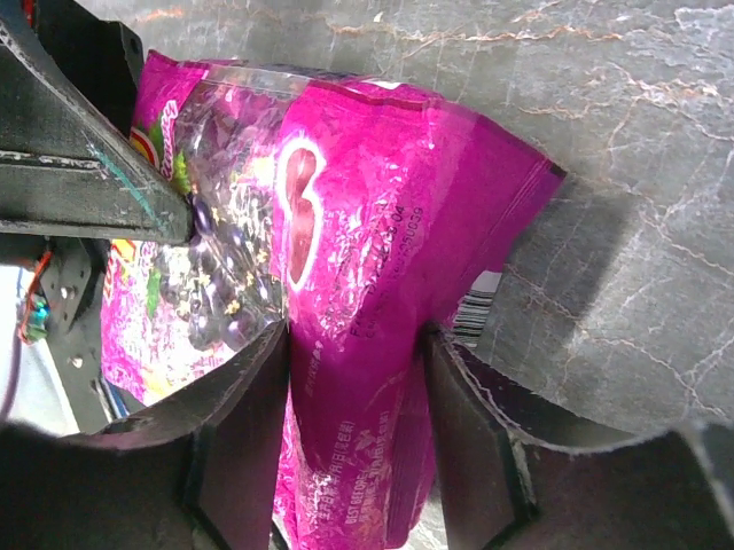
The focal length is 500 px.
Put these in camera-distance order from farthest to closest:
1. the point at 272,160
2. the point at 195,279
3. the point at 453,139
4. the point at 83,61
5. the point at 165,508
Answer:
1. the point at 83,61
2. the point at 195,279
3. the point at 272,160
4. the point at 453,139
5. the point at 165,508

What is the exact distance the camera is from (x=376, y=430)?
0.13 meters

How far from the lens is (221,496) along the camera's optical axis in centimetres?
7.5

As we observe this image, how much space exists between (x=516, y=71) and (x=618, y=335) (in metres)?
0.10

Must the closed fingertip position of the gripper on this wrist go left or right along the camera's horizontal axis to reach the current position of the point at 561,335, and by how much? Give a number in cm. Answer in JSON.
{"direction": "right", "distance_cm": 6.4}

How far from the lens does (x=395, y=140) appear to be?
12.0cm

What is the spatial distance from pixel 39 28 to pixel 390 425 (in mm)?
208

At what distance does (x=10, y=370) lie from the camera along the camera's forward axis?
45.0 cm

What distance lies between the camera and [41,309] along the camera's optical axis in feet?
1.32

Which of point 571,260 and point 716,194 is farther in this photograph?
point 571,260

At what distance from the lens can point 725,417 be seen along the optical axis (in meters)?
0.13

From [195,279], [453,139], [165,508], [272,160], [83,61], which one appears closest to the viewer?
[165,508]

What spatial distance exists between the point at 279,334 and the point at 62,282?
0.33 m

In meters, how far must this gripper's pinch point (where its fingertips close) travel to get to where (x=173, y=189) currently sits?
0.08

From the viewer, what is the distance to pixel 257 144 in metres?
0.15

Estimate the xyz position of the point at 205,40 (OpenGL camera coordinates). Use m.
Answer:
(-0.099, 0.145, -0.303)

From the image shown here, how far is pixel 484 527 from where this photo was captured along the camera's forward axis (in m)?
0.08

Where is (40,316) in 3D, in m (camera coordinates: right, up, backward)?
(-0.268, -0.034, -0.401)

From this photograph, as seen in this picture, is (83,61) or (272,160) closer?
(272,160)

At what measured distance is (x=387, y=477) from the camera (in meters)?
0.13

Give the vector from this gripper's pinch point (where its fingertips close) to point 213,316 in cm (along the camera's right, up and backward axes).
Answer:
(-4.7, 0.3, -1.3)

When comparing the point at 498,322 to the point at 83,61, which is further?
the point at 83,61

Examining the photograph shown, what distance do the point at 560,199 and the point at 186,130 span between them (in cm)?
12.8

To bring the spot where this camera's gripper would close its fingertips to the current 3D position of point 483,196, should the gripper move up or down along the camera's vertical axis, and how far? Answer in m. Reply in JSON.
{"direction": "up", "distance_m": 0.037}

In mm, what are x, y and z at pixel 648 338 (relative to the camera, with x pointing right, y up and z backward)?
(79, -18, -140)

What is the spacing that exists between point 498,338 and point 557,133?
7.0 cm

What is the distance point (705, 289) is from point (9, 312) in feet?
1.87
